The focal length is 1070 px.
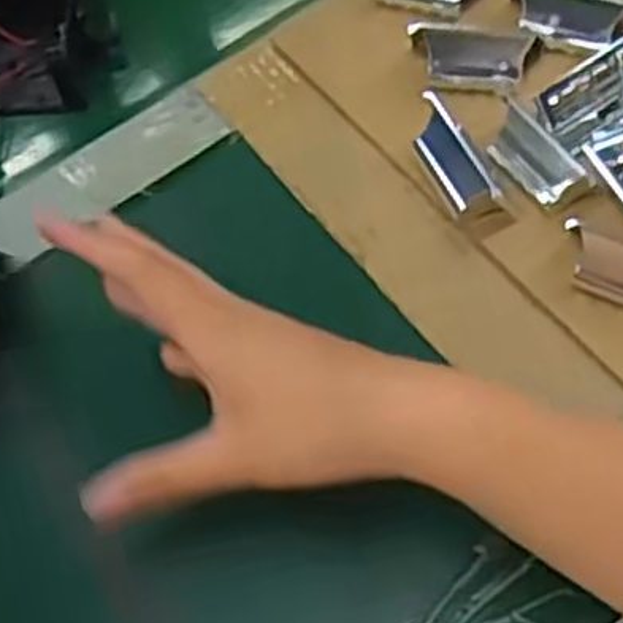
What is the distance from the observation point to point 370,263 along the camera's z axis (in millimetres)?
506

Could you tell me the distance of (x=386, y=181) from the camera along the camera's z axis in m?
0.521

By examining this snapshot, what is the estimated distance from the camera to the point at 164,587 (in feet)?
1.400

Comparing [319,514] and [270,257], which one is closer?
[319,514]

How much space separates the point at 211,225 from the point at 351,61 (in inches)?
4.46

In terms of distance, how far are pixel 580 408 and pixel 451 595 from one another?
10.1 centimetres

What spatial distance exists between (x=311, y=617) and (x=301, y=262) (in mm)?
170

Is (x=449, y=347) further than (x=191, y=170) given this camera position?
No

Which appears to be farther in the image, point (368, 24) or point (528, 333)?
point (368, 24)

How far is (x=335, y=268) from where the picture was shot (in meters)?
0.507

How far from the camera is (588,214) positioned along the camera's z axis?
19.26 inches

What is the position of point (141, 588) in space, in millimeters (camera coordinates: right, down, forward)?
(-68, 111, 427)

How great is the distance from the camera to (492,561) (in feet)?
1.414

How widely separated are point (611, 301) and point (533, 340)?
0.039 m

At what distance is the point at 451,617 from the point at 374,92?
262 millimetres

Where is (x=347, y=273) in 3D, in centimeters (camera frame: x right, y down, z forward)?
(1.7, -1.8, 50.5)

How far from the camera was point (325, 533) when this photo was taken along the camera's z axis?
1.425 ft

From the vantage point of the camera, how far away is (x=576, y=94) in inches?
20.89

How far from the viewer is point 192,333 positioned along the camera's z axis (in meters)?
0.393

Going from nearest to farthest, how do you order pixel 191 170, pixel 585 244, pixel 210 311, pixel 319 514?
pixel 210 311, pixel 319 514, pixel 585 244, pixel 191 170

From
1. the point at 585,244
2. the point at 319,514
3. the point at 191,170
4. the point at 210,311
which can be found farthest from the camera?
the point at 191,170

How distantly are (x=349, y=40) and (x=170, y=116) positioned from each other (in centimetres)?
10.1

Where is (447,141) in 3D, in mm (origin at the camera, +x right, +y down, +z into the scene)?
(64, -80, 502)
